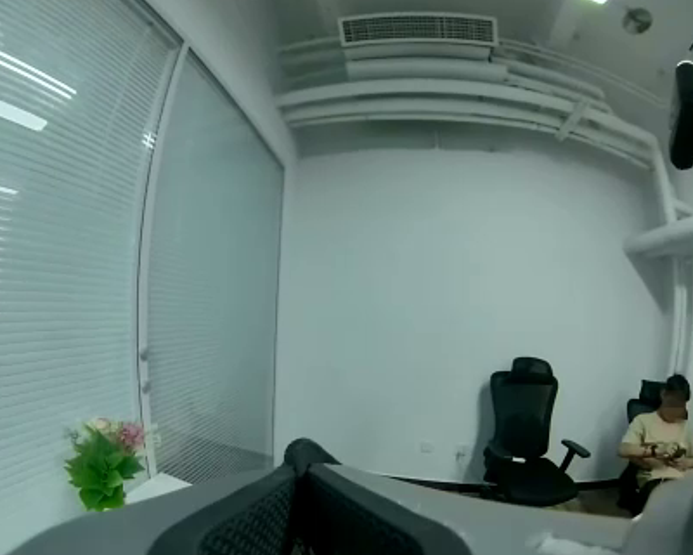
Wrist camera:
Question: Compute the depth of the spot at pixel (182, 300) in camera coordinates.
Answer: It's about 85.9 centimeters away.

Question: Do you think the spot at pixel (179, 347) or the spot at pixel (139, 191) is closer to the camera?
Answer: The spot at pixel (139, 191) is closest.

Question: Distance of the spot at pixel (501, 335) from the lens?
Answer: About 182.7 centimeters.

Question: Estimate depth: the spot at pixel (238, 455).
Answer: It's about 111.4 centimeters away.

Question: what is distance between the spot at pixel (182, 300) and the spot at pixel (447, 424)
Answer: Approximately 193.4 centimeters.

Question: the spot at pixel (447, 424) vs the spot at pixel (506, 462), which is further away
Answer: I'd go with the spot at pixel (447, 424).

